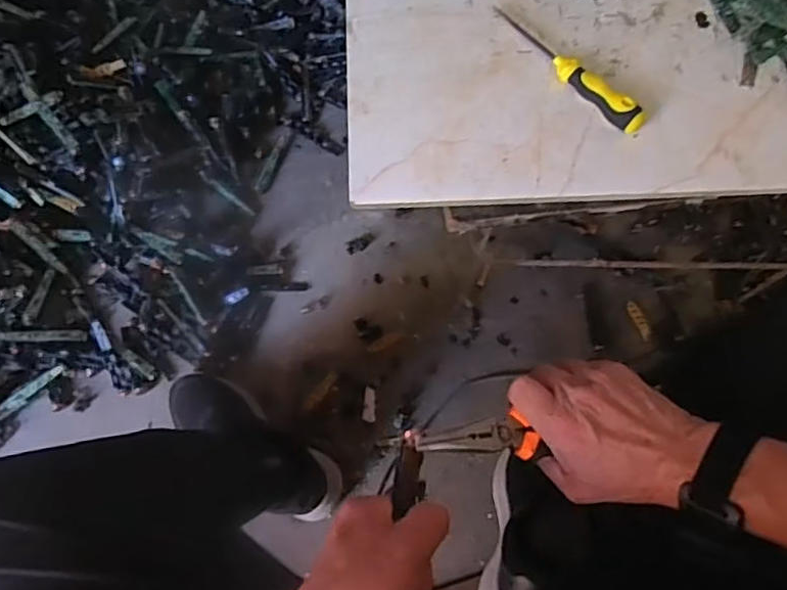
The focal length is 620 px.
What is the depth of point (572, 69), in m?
0.492
